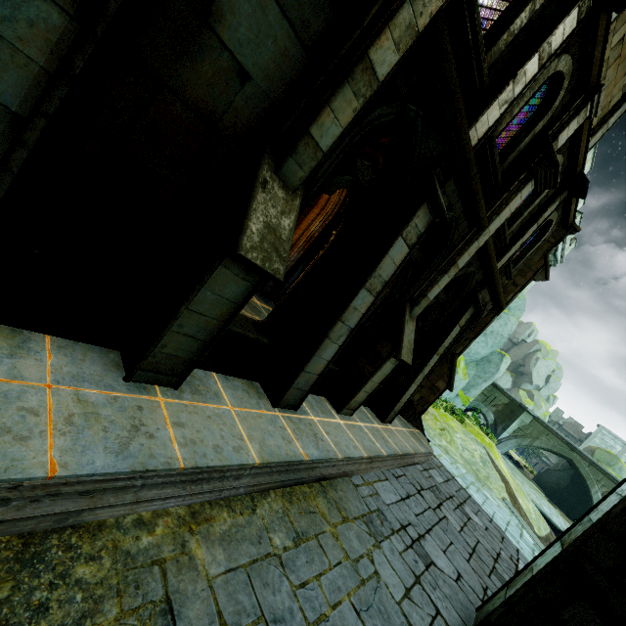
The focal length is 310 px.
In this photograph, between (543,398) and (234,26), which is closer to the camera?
(234,26)

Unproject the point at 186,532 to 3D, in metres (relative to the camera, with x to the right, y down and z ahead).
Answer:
(-1.21, 2.09, 2.98)

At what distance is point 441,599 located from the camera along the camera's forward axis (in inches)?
193

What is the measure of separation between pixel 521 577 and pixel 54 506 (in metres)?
6.43

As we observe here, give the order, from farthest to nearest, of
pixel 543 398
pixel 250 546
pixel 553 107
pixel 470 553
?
pixel 543 398 > pixel 470 553 > pixel 553 107 > pixel 250 546

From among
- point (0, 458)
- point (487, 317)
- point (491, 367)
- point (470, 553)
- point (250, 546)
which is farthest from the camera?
point (491, 367)

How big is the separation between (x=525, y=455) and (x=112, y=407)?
6441 centimetres

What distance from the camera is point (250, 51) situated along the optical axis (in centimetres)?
303

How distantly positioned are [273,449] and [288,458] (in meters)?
0.27

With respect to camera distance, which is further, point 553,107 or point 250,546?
point 553,107

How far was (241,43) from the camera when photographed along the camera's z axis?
2955mm

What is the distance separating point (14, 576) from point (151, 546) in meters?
0.91

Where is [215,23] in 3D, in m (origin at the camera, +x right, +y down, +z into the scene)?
(-0.86, -2.56, 2.78)

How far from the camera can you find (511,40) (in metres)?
4.96

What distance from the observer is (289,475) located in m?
4.63

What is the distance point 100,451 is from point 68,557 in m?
0.73

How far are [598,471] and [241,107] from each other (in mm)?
35929

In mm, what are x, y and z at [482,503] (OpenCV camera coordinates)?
(6032, 6762, 11125)

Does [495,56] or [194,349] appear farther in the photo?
[495,56]

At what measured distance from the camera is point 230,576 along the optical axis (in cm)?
293

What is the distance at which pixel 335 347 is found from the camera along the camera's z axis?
5832mm

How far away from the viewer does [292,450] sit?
4.84m

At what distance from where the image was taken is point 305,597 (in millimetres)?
3295
